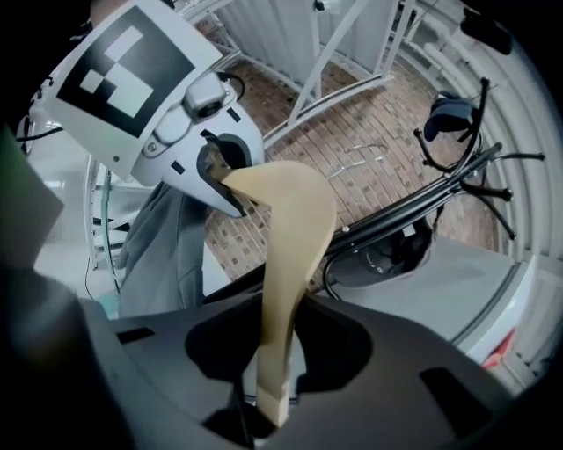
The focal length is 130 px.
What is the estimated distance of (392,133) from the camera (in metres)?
0.514

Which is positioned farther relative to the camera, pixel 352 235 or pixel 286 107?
pixel 286 107

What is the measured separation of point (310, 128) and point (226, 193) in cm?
72.7

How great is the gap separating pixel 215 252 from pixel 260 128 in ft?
2.792

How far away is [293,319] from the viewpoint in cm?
7.5

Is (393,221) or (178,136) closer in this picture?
(178,136)

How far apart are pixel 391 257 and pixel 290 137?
714 mm

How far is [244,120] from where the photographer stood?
94mm

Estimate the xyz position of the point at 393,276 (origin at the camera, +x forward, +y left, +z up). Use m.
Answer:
(0.184, -0.194, -0.090)

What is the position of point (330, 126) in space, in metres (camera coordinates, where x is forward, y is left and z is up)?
(0.593, -0.254, 0.534)

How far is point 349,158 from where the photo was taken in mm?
595

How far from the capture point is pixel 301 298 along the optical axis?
7.8 centimetres

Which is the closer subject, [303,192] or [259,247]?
[303,192]

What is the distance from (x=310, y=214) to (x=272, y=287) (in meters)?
0.057

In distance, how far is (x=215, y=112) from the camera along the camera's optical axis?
0.247ft

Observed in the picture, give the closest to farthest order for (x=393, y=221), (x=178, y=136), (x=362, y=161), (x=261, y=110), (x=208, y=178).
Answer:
1. (x=178, y=136)
2. (x=208, y=178)
3. (x=393, y=221)
4. (x=362, y=161)
5. (x=261, y=110)

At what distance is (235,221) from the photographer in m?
0.776

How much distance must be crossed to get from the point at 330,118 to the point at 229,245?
3.160 feet

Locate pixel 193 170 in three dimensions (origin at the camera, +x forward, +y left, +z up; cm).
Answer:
(9.0, 7.1, 4.4)

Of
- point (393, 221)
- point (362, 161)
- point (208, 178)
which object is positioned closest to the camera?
point (208, 178)

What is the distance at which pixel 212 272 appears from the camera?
809 millimetres

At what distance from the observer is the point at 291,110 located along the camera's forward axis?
627 mm

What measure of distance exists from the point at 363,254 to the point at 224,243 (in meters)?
0.783
